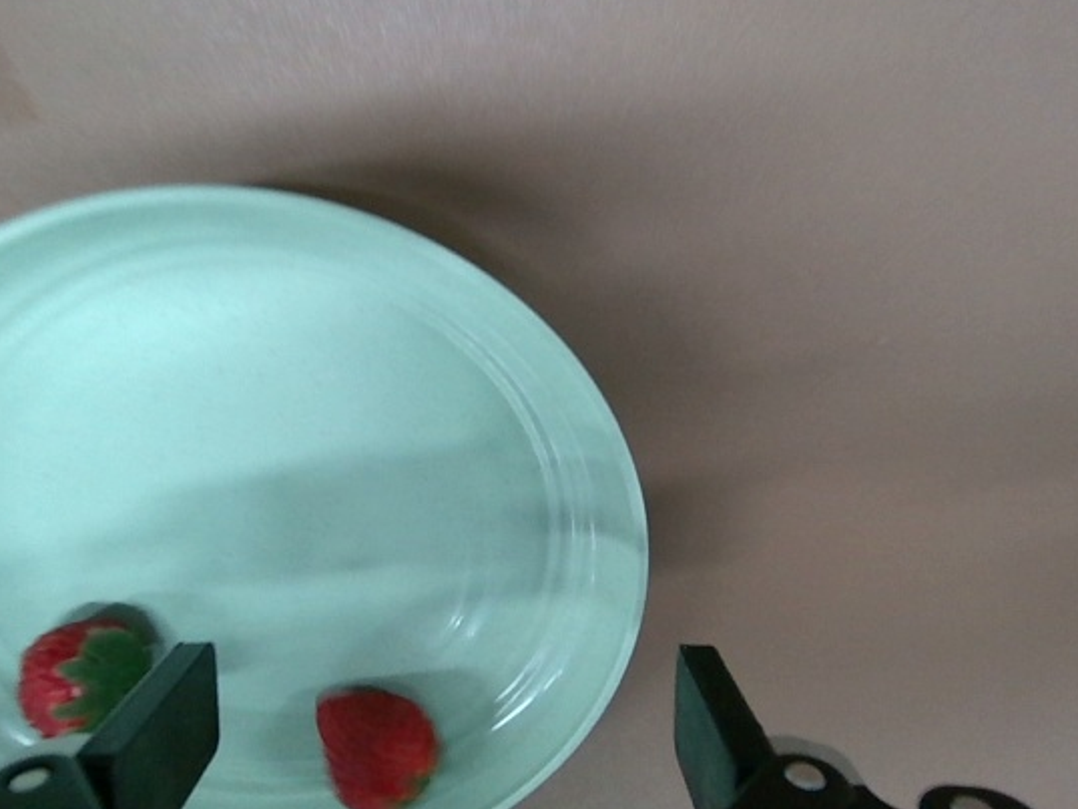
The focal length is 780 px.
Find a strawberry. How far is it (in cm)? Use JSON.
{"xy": [378, 735], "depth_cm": 21.3}
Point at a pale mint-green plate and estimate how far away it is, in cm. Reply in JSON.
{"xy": [243, 414], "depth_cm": 19.3}
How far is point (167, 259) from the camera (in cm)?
17.4
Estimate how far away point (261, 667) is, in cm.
21.9
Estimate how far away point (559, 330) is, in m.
0.20
